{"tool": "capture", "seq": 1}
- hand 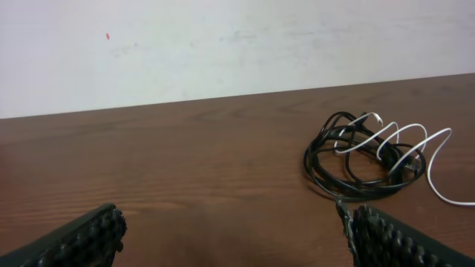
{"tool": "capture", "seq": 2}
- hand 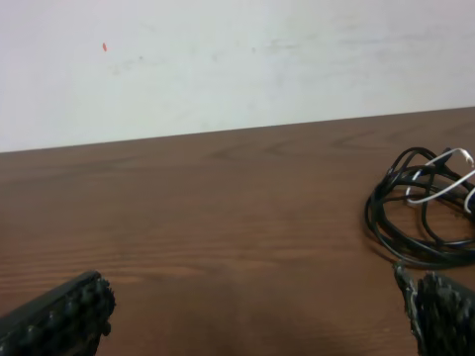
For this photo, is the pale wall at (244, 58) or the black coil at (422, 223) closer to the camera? black coil
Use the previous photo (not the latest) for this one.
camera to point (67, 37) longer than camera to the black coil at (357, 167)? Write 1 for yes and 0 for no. 1
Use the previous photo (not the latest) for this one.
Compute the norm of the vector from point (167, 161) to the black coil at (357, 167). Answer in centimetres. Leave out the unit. 30.0
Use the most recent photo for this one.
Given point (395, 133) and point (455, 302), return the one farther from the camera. point (395, 133)
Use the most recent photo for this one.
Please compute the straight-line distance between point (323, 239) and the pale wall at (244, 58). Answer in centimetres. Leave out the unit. 35.3
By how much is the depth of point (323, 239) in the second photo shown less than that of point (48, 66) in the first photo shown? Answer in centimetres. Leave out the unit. 18.7
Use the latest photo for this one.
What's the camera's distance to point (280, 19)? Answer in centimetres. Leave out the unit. 51.9
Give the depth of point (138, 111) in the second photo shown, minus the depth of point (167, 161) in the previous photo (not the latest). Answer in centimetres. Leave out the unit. 19.6
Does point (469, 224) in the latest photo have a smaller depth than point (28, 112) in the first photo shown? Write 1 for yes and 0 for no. 1
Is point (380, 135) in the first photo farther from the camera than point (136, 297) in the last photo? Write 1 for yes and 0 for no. 1
